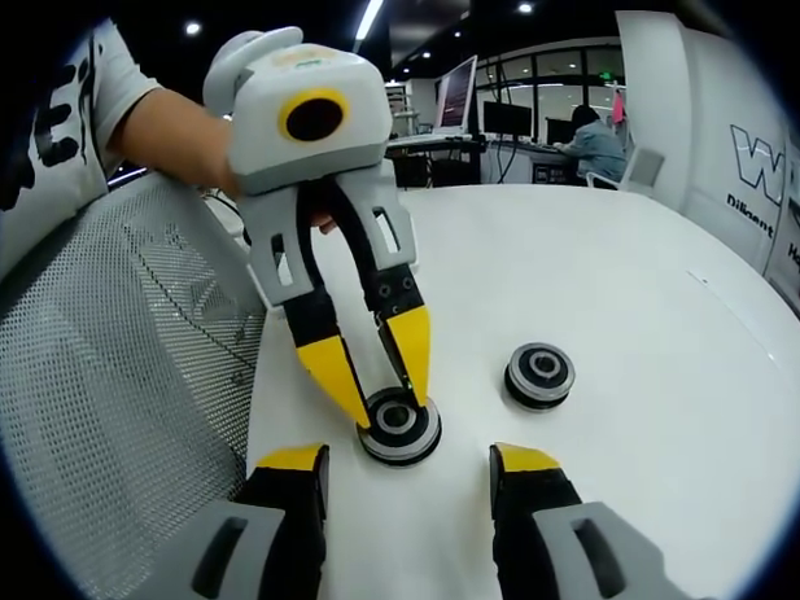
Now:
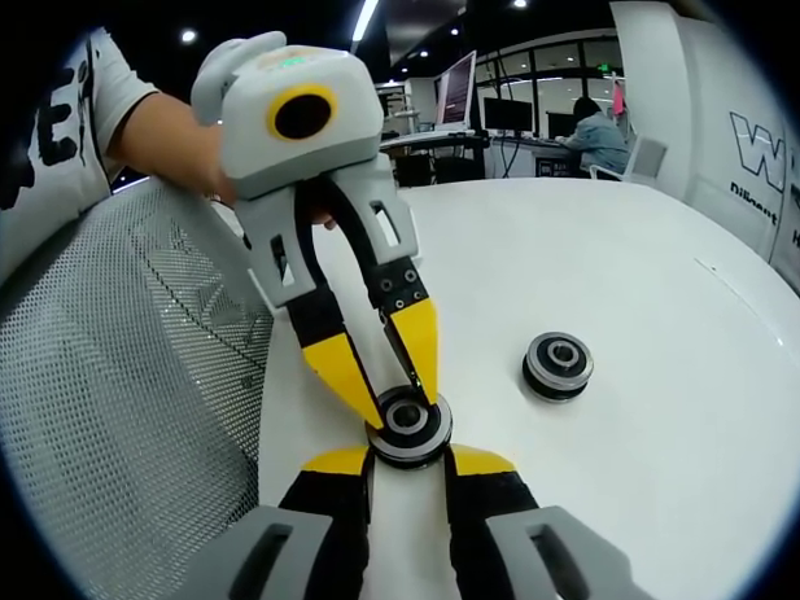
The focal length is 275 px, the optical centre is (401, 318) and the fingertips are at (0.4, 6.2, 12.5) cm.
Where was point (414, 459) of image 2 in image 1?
[402, 458]
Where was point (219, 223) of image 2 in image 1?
[212, 220]
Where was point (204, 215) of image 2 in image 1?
[198, 212]
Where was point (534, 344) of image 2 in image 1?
[517, 354]
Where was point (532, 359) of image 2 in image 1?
[513, 369]
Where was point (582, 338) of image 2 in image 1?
[565, 349]
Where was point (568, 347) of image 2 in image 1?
[550, 358]
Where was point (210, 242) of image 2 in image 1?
[204, 239]
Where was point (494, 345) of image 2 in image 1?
[479, 352]
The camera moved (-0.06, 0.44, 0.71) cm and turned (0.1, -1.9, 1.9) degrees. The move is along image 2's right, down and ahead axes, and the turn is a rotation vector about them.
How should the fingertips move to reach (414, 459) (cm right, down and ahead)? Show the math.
In image 1: (402, 458)
Lens distortion: small
Without the rotation = (402, 458) rotated by (-0.1, 1.9, -1.9) degrees = (416, 458)
Disparity in x = 416 - 414 = 2 px, too small to triangulate
Depth ≈ 11.0 cm
Right of the camera ≈ 0.5 cm
Down from the camera ≈ 6.3 cm
From the fingertips = (right, down, depth) - fingertips = (0.5, 6.3, 11.0) - (0.4, 6.2, 12.5) = (0.1, 0.1, -1.5) cm
Between the fingers? yes
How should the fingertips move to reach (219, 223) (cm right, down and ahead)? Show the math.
In image 1: (212, 220)
Lens distortion: too large to triangulate
Depth ≈ 22.2 cm
Right of the camera ≈ -18.5 cm
Down from the camera ≈ -9.6 cm
From the fingertips = (right, down, depth) - fingertips = (-18.5, -9.6, 22.2) - (0.4, 6.2, 12.5) = (-18.9, -15.8, 9.7) cm
Between the fingers? no
